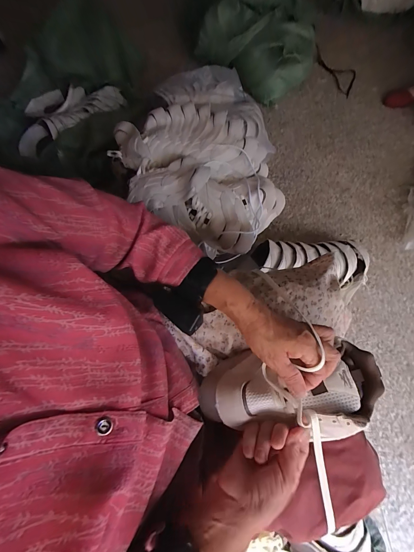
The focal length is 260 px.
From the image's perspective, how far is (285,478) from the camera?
0.924ft

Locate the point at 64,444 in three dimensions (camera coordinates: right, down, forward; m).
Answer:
(-0.108, 0.128, 0.201)

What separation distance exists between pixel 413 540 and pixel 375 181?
1040 millimetres

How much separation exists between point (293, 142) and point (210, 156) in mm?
448

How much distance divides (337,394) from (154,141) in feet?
2.223

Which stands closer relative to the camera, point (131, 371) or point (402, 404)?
point (131, 371)

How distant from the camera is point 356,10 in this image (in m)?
1.132

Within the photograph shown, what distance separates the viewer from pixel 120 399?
0.226 metres

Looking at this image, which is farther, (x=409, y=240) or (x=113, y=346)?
(x=409, y=240)

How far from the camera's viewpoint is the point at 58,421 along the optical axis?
0.660 feet

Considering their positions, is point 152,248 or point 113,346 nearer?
point 113,346

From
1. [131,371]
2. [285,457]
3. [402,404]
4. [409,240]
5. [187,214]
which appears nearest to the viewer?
[131,371]

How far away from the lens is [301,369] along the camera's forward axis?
1.048 feet

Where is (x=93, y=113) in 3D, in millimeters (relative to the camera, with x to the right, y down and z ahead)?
(-369, -529, 860)

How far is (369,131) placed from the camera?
39.37 inches

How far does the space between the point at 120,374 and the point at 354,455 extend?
1.077 feet

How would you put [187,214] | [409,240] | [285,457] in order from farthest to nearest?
[409,240], [187,214], [285,457]

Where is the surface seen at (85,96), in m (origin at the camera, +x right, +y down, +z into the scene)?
(-0.399, -0.592, 0.871)

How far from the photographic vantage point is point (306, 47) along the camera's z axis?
0.896 m

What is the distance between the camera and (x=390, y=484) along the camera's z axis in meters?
0.691

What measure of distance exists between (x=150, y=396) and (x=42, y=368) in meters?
0.125

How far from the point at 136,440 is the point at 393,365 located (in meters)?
0.842

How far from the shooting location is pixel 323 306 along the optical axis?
39.3 centimetres
